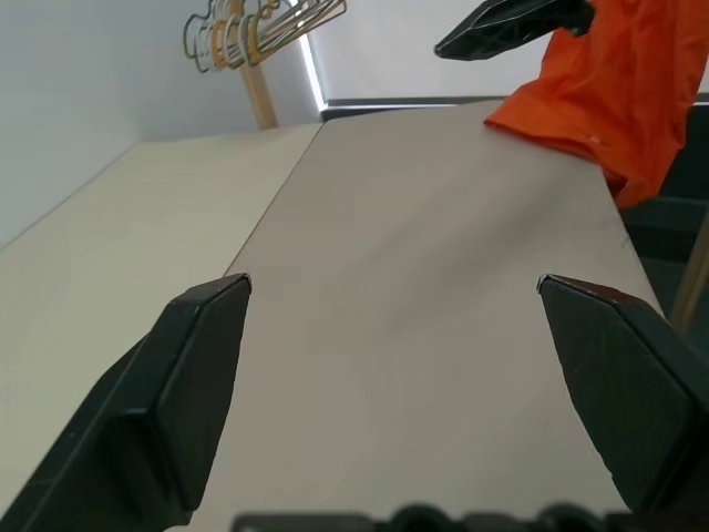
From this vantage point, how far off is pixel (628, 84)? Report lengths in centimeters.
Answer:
53.7 centimeters
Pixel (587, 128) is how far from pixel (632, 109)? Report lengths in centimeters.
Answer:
6.4 centimeters
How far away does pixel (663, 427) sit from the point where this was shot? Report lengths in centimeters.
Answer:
6.3 centimeters
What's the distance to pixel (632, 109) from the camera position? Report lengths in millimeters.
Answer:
542 millimeters
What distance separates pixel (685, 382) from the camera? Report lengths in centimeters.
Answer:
6.0 centimeters
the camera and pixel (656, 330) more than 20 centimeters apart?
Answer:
No
